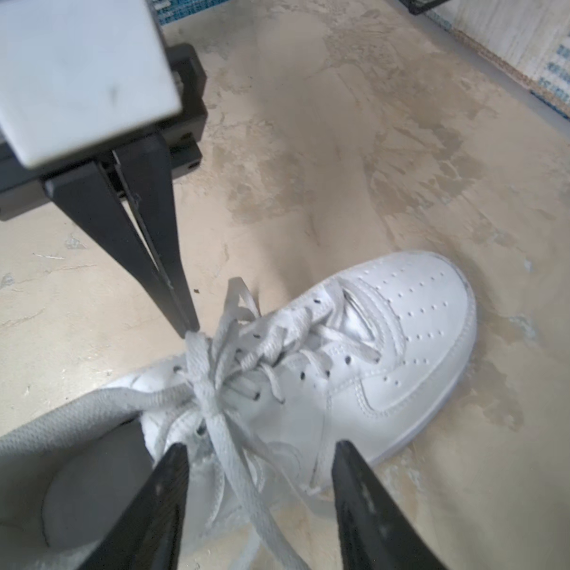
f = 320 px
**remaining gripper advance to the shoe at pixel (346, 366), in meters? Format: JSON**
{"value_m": 0.061}

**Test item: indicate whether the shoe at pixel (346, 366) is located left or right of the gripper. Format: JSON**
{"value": "right"}

